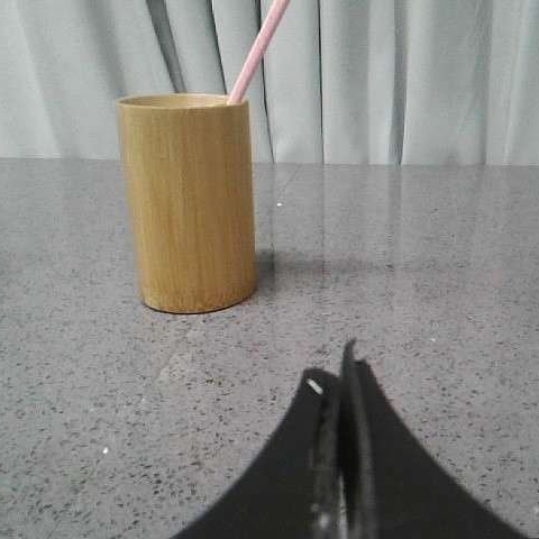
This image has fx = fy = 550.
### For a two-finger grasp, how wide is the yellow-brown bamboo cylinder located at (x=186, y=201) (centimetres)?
7.6 centimetres

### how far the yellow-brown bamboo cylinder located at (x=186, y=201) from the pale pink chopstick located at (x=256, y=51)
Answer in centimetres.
9.8 centimetres

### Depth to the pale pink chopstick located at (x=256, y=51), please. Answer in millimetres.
329 millimetres

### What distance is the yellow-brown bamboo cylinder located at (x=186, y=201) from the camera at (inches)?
13.0 inches

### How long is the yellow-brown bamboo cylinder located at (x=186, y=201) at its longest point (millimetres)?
150 millimetres

